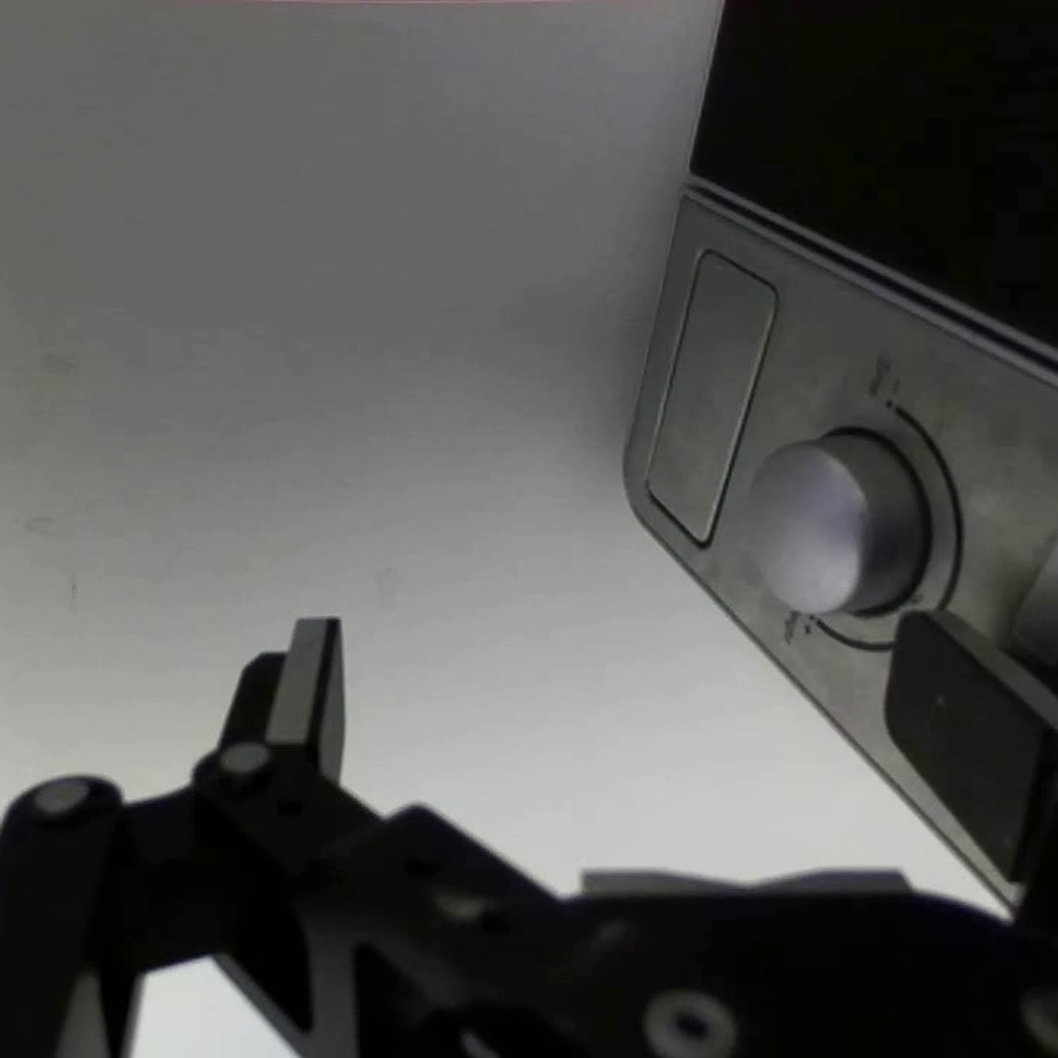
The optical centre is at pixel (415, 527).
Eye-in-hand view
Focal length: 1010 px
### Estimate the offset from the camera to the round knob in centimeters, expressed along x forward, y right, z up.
(17.0, 6.8, -0.1)

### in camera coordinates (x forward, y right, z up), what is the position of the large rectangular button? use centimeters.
(21.2, 6.3, 2.7)

